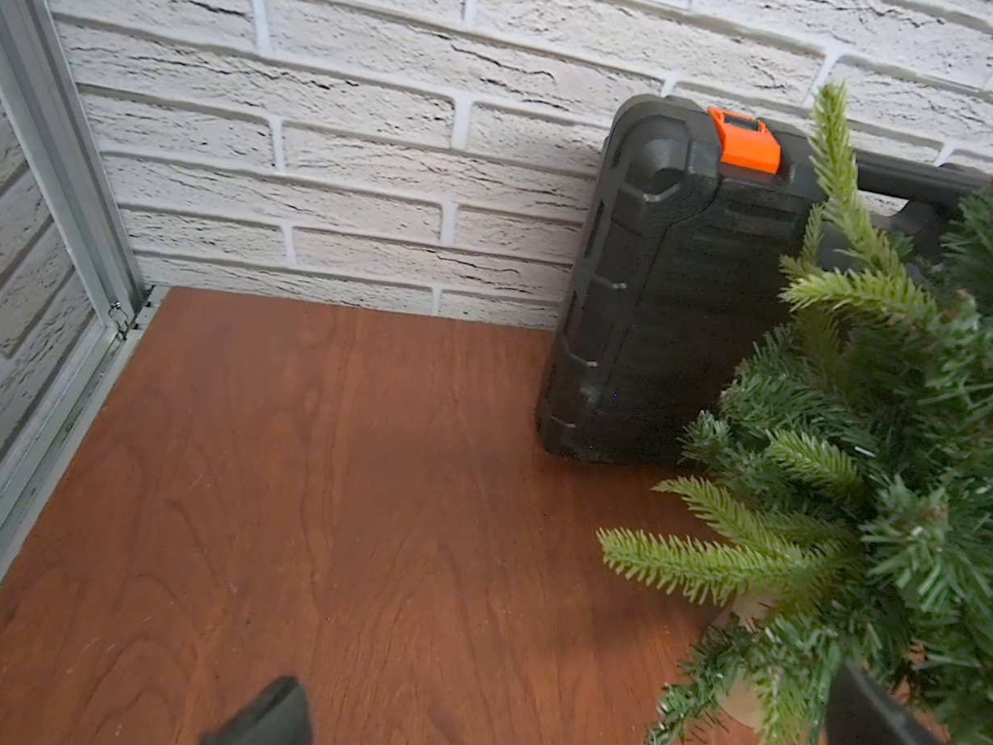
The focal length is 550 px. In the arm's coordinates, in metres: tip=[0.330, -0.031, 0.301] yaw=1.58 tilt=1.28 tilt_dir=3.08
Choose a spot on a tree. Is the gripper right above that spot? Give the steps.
Tree: pixel (960, 477)
Spot straight below the gripper: below the image
Error right in the image: about 0.173 m
Error up in the image: about 0.101 m
Image right, in the arm's axes = (cos(yaw), sin(yaw)) = (cos(1.58), sin(1.58)) = (-0.009, 1.000)
Image up, in the arm's axes = (-sin(yaw), cos(yaw)) = (-1.000, -0.009)
Move = error right * image right + error up * image up = 0.173 * (-0.009, 1.000) + 0.101 * (-1.000, -0.009) = (-0.103, 0.172) m
Target = tip + move = (0.330, -0.031) + (-0.103, 0.172) = (0.227, 0.141) m
Length of the move = sqrt((-0.103)^2 + 0.172^2) = 0.200 m
Lined up (within 0.02 m)? 0.200 >= 0.02, so no
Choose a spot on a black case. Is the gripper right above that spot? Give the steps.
Black case: pixel (672, 304)
Spot straight below the gripper: below the image
Error right in the image: about 0.089 m
Error up in the image: about 0.255 m
Image right, in the arm's axes = (cos(yaw), sin(yaw)) = (cos(1.58), sin(1.58)) = (-0.009, 1.000)
Image up, in the arm's axes = (-sin(yaw), cos(yaw)) = (-1.000, -0.009)
Move = error right * image right + error up * image up = 0.089 * (-0.009, 1.000) + 0.255 * (-1.000, -0.009) = (-0.256, 0.087) m
Target = tip + move = (0.330, -0.031) + (-0.256, 0.087) = (0.074, 0.056) m
Length of the move = sqrt((-0.256)^2 + 0.087^2) = 0.270 m
Lined up (within 0.02 m)? 0.270 >= 0.02, so no
